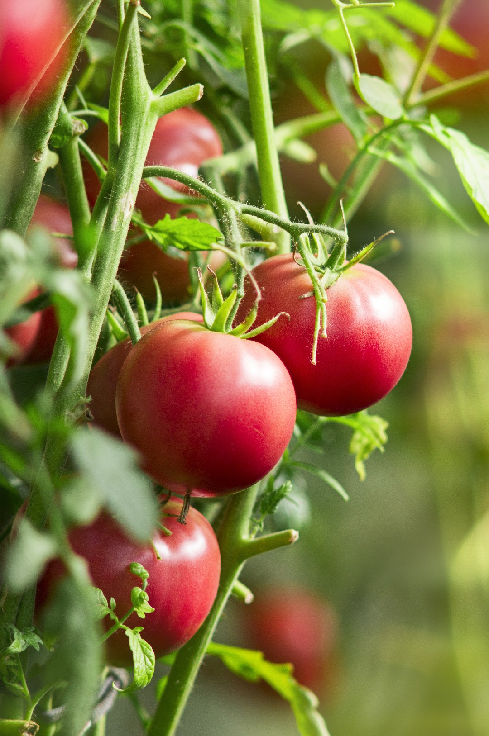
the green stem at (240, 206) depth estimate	44 centimeters
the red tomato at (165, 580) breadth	8 centimeters
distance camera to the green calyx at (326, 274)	45 centimeters
